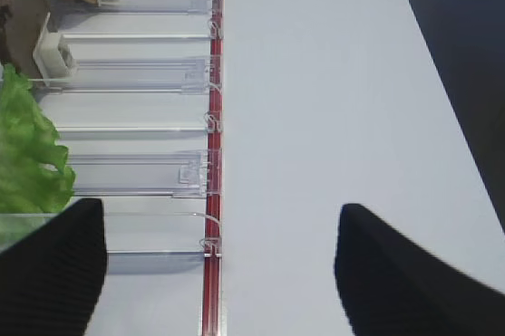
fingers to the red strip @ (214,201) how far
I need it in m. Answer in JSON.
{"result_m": 0.203}
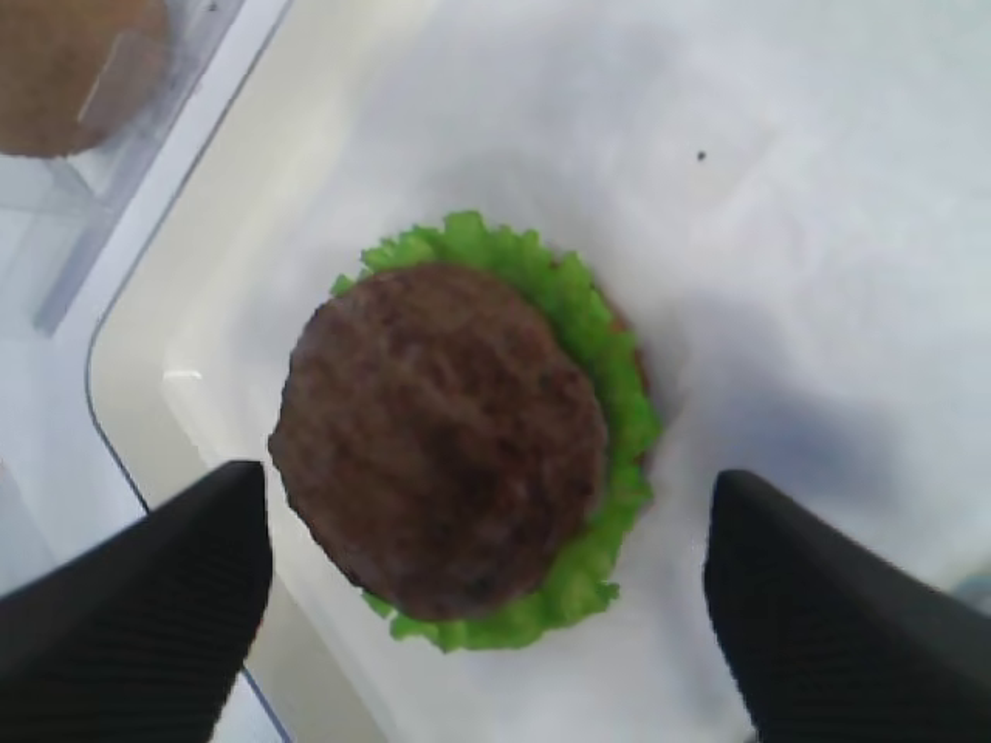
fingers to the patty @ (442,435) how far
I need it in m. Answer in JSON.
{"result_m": 0.055}
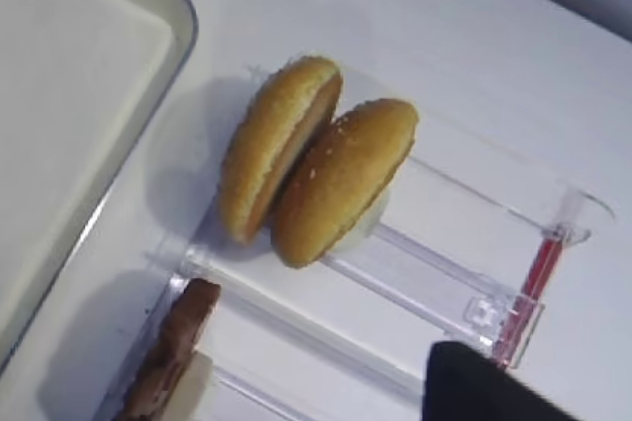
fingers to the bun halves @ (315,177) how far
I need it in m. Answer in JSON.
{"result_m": 0.207}
